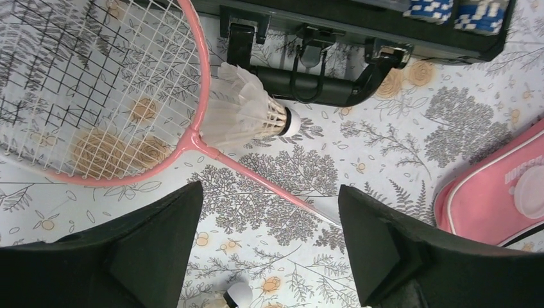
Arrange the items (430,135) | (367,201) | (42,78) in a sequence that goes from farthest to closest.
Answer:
1. (430,135)
2. (42,78)
3. (367,201)

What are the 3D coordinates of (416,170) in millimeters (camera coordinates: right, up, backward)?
(161, -15, -309)

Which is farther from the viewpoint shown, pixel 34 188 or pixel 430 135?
pixel 430 135

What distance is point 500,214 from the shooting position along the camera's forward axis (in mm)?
324

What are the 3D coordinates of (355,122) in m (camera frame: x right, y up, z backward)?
(0.084, 0.035, -0.281)

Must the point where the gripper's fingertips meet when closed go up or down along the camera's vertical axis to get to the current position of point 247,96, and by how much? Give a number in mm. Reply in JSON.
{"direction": "up", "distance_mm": 60}

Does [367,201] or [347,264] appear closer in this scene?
[367,201]

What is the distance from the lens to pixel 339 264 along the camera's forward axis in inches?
12.34

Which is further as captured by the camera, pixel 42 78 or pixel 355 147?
pixel 355 147

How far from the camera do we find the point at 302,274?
30.6 cm

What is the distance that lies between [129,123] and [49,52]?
0.078 metres

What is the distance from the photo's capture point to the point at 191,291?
28.3 centimetres

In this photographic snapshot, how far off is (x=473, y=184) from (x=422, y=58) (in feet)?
0.507

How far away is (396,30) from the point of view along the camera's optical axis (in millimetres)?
214

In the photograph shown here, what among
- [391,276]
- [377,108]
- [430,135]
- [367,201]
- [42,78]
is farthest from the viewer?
[430,135]

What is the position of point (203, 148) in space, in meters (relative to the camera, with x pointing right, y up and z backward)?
(-0.056, 0.007, -0.219)

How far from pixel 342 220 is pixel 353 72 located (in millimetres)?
177

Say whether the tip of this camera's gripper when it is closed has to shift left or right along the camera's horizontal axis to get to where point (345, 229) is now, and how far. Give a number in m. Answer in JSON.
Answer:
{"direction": "right", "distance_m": 0.037}

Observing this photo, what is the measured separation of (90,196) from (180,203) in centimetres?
17.9

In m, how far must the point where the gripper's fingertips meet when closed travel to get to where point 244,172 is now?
0.089

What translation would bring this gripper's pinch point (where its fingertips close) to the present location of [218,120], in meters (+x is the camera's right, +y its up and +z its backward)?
(-0.039, 0.045, -0.056)

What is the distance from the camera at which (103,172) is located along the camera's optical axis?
242 millimetres

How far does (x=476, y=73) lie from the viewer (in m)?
0.299

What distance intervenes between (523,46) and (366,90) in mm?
211

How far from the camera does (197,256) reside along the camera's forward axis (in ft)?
0.906

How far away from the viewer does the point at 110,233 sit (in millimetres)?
79

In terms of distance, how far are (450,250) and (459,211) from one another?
0.992ft
